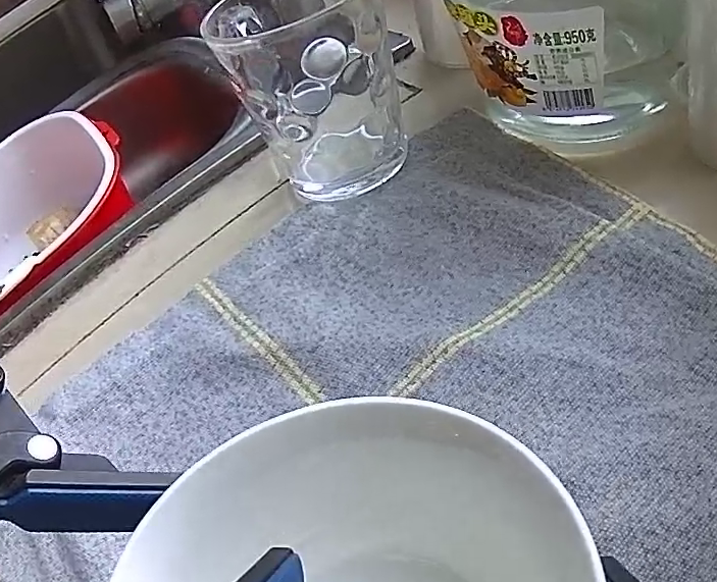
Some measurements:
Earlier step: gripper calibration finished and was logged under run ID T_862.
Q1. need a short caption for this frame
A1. Gripper at a white bowl beside a kitchen sink

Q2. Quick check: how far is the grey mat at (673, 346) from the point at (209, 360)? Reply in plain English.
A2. The point at (209, 360) lies at a distance from the grey mat at (673, 346) of about 18.4 cm.

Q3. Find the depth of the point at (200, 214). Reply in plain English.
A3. The scene depth at the point at (200, 214) is 39.8 cm.

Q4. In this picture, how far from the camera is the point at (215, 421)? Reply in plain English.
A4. From the lens, the point at (215, 421) is about 29.6 cm away.

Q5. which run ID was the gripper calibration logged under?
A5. The calibration was logged under run ID T_862.

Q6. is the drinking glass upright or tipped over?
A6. upright

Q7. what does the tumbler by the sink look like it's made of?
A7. It looks like clear glass.

